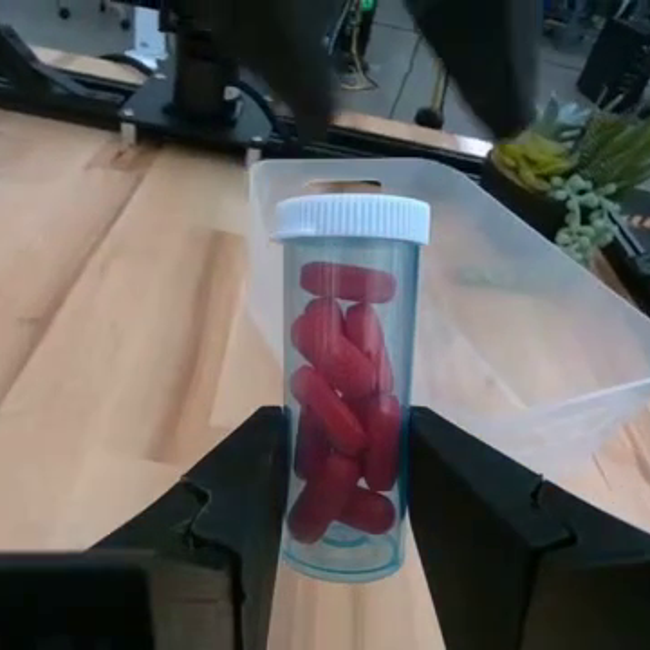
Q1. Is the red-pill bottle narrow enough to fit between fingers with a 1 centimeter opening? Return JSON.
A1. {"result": false}

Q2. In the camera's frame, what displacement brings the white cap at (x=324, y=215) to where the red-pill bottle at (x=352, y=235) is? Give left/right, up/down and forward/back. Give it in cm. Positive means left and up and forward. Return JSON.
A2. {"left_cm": -0.5, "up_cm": -0.3, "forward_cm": -0.1}

